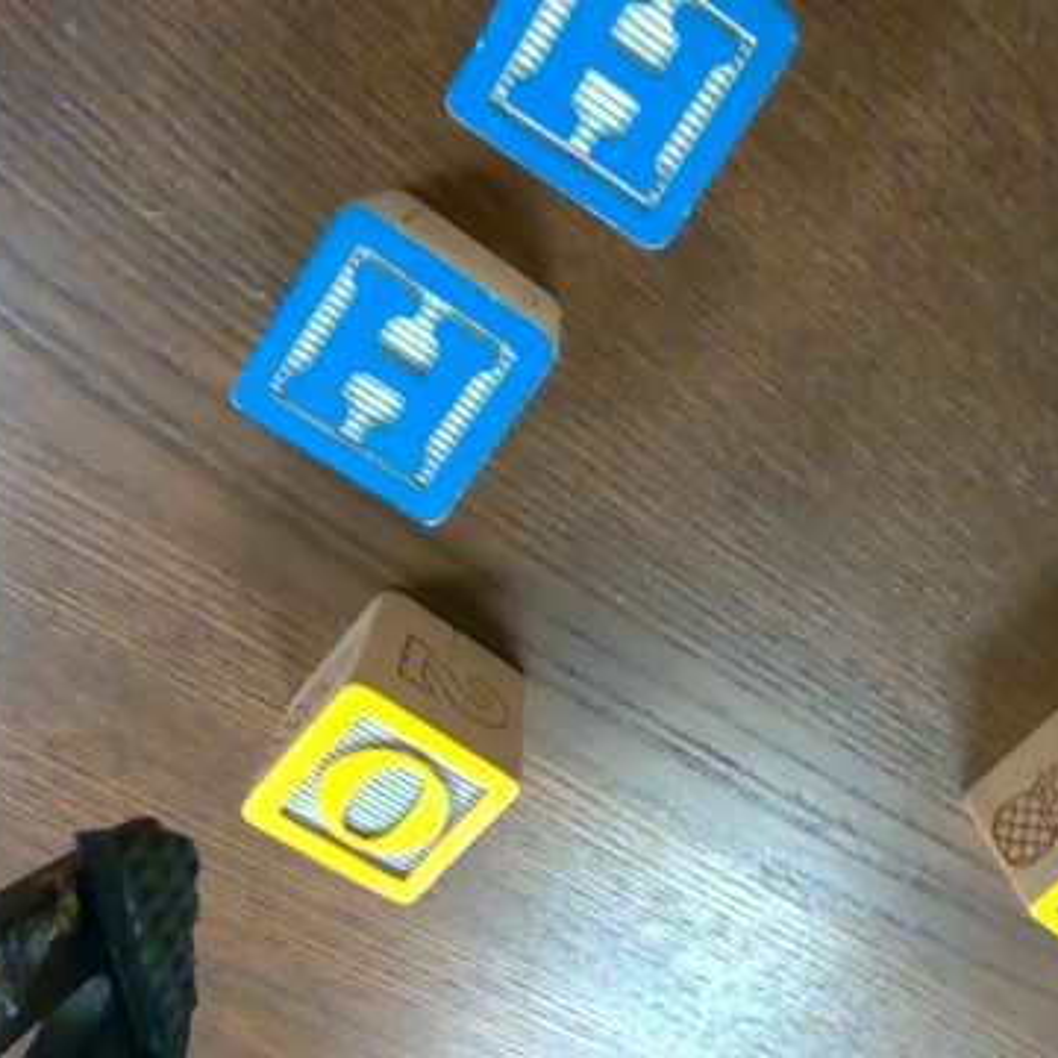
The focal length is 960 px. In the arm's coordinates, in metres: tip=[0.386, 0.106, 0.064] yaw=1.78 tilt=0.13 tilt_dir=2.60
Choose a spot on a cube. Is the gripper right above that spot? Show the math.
Cube: pixel (386, 789)
Where the gripper would land: (623, 576)
Gap right in the picture ≈ -0.036 m
Gap up in the picture ≈ -0.020 m
Picture right, in the arm's axes = (cos(yaw), sin(yaw)) = (cos(1.78), sin(1.78)) = (-0.208, 0.978)
Picture up, in the arm's axes = (-sin(yaw), cos(yaw)) = (-0.978, -0.208)
Move = gap right * picture right + gap up * picture up = -0.036 * (-0.208, 0.978) + (-0.020) * (-0.978, -0.208) = (0.027, -0.031) m
Goal = tip + move = (0.386, 0.106) + (0.027, -0.031) = (0.413, 0.075) m
Length of the move = sqrt(0.027^2 + (-0.031)^2) = 0.041 m
Lined up (within 0.02 m)? 0.041 >= 0.02, so no
